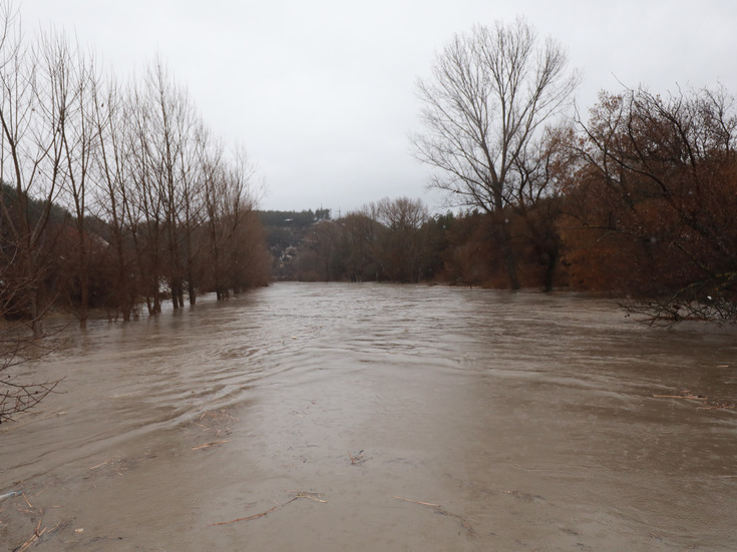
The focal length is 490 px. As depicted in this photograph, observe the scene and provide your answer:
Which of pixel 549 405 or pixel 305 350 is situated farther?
pixel 305 350

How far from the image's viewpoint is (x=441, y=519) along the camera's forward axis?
2575 mm

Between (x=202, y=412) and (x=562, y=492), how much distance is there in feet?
10.8

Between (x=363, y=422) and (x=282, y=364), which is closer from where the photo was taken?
(x=363, y=422)

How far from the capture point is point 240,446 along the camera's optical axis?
12.2 feet

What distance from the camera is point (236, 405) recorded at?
497 cm

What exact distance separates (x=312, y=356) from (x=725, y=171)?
781cm

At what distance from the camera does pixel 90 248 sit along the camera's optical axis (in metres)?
14.2

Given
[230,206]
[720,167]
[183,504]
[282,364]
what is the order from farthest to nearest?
[230,206]
[720,167]
[282,364]
[183,504]

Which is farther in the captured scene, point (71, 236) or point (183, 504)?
point (71, 236)

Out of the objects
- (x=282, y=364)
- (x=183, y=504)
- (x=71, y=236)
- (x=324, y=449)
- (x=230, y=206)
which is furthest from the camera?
(x=230, y=206)

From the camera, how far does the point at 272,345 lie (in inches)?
364

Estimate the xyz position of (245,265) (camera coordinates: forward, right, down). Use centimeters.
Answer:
(3237, -824, -66)

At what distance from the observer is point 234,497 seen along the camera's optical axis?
2.83m

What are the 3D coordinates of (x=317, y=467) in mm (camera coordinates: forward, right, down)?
(3303, -348, 1291)

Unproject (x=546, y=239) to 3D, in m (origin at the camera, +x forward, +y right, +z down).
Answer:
(26.32, 9.32, -1.89)

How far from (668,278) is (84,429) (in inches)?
362

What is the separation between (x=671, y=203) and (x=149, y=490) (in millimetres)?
8882

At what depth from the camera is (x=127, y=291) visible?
50.0 feet

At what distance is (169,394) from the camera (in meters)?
5.50

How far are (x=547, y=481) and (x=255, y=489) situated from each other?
1773mm

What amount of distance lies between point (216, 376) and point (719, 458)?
17.5 feet

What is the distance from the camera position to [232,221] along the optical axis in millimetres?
27346
